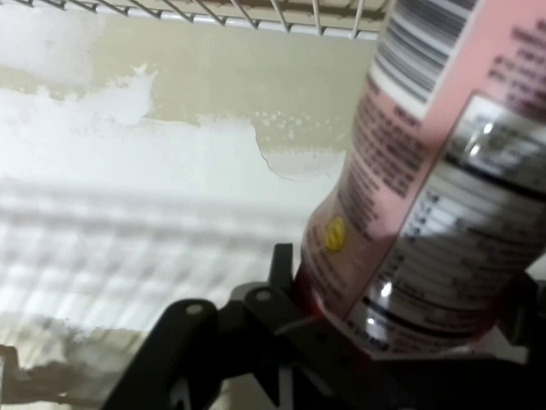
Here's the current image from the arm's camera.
From the lens, the spot at pixel (x=250, y=95) is about 0.36 metres away.
Measured from the camera, the spot at pixel (x=37, y=126) is 0.39 metres away.
The red bottle at (x=455, y=182) lies at roughly 0.09 metres from the camera.
From the viewpoint of this photo, the spot at pixel (x=137, y=323) is 0.41 metres away.
In the real scene, the spot at pixel (x=37, y=126) and the spot at pixel (x=250, y=95) are separated by 0.19 metres, point to point.
